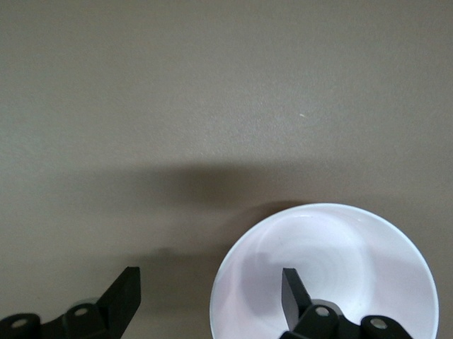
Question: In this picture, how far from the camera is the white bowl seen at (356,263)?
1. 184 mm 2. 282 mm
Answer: 1

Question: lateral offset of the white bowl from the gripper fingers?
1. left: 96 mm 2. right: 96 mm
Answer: 2

